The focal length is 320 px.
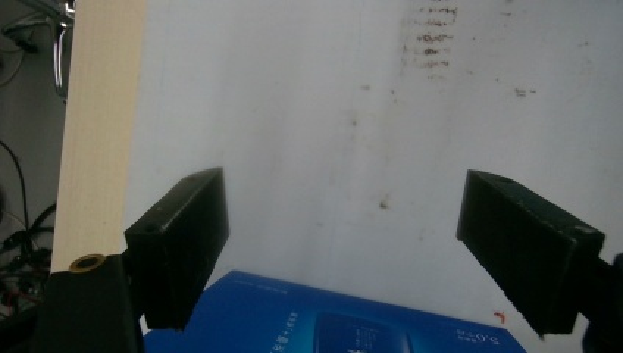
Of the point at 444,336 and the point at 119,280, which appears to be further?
the point at 444,336

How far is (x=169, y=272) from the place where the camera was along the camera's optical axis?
68mm

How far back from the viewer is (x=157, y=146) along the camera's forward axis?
30.1 centimetres

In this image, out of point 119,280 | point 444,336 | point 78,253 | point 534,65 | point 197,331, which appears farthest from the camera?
point 78,253

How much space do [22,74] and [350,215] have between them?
137.5 cm

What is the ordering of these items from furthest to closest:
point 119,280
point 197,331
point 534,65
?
point 534,65 → point 197,331 → point 119,280

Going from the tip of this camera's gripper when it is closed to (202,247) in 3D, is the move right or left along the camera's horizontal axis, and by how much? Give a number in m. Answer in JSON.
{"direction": "left", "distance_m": 0.039}

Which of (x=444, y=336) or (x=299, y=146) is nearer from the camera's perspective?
(x=444, y=336)

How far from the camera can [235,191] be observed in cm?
29.2

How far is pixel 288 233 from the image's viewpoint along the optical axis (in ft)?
0.941

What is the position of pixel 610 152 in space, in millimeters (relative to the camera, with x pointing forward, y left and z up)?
(251, -238, 19)

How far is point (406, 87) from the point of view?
26.9 cm

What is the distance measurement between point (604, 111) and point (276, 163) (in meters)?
0.269

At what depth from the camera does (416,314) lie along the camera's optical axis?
26.5 centimetres

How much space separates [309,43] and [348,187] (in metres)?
0.131

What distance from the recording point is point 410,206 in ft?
0.893

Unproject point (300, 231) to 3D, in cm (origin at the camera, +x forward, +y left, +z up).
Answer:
(28.5, 0.9, -5.0)

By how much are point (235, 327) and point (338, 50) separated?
0.229 m

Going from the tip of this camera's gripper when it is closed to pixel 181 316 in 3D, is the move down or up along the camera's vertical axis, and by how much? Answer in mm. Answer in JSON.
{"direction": "down", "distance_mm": 26}

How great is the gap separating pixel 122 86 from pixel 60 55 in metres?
1.050

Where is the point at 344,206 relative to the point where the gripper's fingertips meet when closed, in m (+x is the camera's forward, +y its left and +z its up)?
(0.167, -0.019, -0.020)

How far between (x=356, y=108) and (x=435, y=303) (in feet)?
0.596

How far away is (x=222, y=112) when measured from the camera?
291 millimetres

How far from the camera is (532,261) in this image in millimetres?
73

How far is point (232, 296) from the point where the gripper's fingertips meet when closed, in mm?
168

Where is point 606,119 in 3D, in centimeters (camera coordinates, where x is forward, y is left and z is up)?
(25.0, -23.4, 4.5)

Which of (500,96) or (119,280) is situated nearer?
(119,280)
